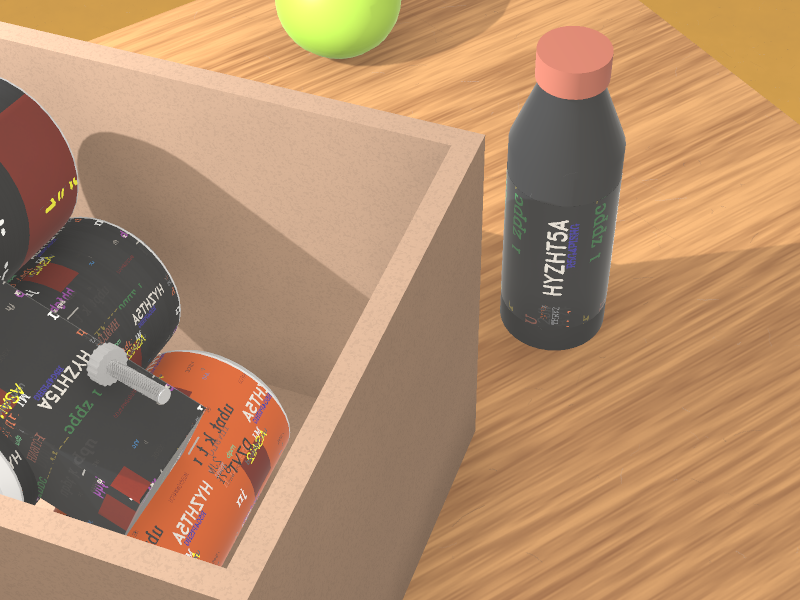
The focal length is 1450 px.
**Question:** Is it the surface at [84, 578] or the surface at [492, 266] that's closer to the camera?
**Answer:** surface at [84, 578]

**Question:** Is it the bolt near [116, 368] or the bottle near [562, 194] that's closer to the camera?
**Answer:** bolt

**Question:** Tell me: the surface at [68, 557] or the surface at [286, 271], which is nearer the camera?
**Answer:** surface at [68, 557]

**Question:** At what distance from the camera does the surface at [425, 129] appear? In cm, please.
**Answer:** 51.0

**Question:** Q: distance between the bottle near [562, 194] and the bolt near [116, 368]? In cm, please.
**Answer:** 20.0

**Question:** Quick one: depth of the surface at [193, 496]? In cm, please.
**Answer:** 53.8

